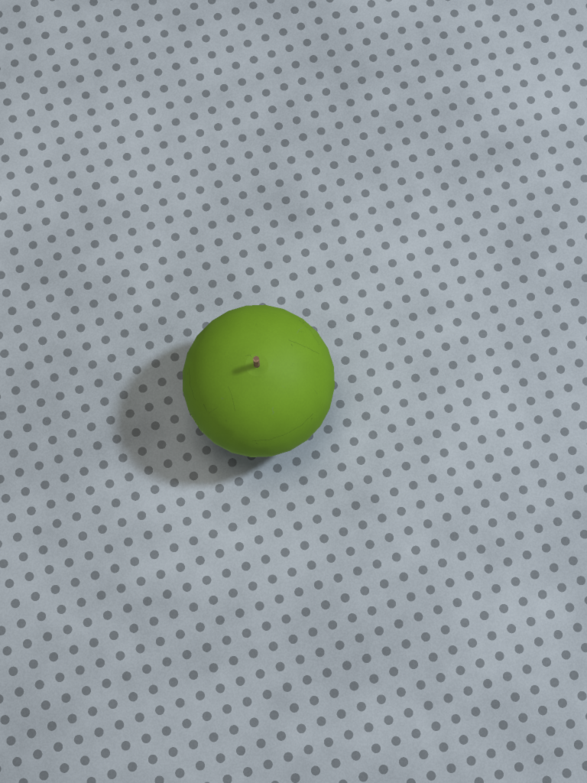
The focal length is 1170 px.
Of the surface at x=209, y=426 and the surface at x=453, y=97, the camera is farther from the surface at x=453, y=97.
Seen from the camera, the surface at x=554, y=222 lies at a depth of five hundred fifty-six millimetres.
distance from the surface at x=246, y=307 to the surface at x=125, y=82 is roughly one hundred forty-eight millimetres
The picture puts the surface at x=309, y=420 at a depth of four hundred ninety-one millimetres.
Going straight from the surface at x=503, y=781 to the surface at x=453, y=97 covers three hundred eighteen millimetres.
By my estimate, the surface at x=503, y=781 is five hundred four millimetres from the camera.
